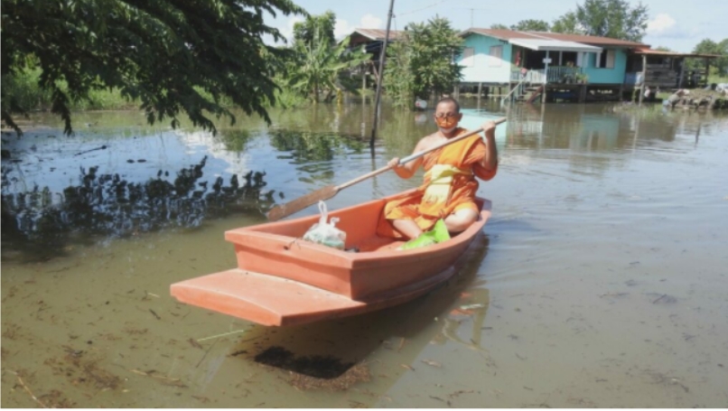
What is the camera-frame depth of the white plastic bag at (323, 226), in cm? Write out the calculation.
Edges: (322, 200), (304, 240)
Physical size parallel to the image plane ≈ 28.5 cm
Size in pixels = √((322 - 304)² + (240 - 200)²) = 44 px
Focal length ≈ 620 px
Distance from the camera = focal length · physical size / size in pixels = 620 · 28.5 / 44 = 401.6 cm
